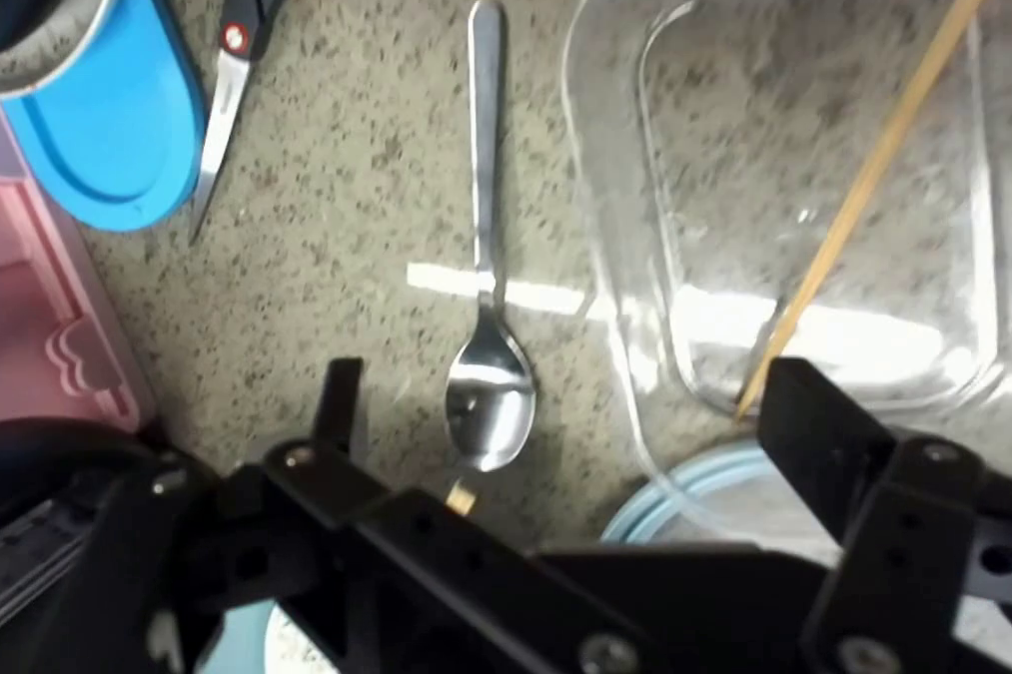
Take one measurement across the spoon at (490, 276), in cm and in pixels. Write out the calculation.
Real span ≈ 18.5 cm
Edge pixels: (490, 0), (490, 470)
Span in pixels = 470 − 0 = 470 px
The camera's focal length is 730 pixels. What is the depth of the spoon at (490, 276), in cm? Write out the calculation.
Distance from the camera = focal length × real span / span in pixels = 730 × 18.5 / 470 = 28.7 cm
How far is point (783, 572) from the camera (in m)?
0.093
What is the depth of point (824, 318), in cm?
26.1
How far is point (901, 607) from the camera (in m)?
0.076
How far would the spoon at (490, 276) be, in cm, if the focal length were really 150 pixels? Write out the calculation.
Distance from the camera = focal length × real span / span in pixels = 150 × 18.5 / 470 = 5.9 cm
